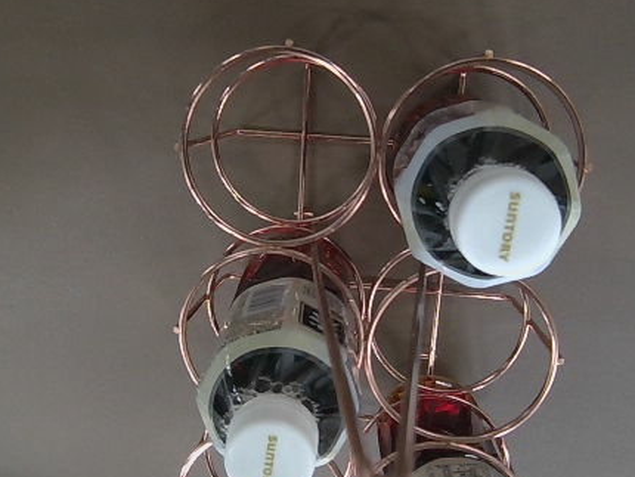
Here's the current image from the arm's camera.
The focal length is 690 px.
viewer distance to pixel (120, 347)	461 mm
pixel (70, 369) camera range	469 mm
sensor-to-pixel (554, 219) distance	238 mm
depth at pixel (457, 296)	425 mm
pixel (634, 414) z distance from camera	431 mm
